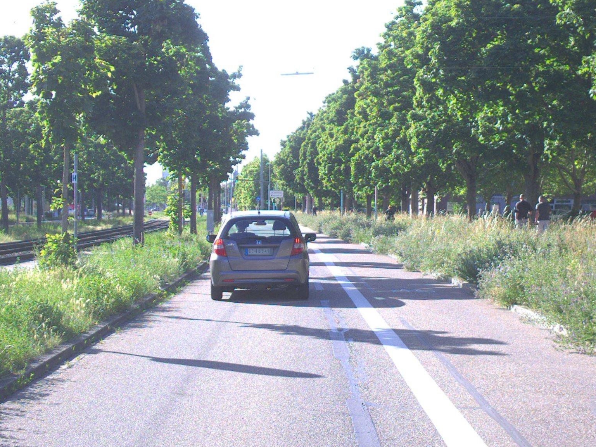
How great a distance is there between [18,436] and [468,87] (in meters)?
35.9

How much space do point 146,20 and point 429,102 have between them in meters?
27.9

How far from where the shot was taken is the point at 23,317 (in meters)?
13.8

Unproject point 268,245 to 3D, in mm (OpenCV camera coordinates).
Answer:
(-477, 356, 21364)

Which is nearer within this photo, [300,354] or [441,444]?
[441,444]

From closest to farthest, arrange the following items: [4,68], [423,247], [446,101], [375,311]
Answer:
[375,311]
[423,247]
[446,101]
[4,68]

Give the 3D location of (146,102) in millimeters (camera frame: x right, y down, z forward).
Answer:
(-3656, -2899, 32183)

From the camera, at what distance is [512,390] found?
1121cm

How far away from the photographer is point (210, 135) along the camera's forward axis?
52.6 meters

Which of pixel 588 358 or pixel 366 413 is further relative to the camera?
pixel 588 358

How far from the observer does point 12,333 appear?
12.1 metres

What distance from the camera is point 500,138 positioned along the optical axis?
1780 inches

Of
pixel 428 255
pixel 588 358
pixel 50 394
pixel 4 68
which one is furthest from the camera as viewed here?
pixel 4 68

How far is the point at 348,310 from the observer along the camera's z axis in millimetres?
20232

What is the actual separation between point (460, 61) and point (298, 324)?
84.0 feet

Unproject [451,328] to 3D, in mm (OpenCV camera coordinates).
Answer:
(1951, 1335, 16900)

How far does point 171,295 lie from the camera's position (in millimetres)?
22765

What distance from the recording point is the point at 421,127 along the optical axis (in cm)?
6535

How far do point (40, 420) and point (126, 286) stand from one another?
29.3 feet

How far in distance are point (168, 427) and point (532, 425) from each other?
2578 mm

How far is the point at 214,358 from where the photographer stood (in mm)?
13629

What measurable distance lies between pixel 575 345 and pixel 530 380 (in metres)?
2.34

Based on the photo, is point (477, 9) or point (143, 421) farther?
point (477, 9)
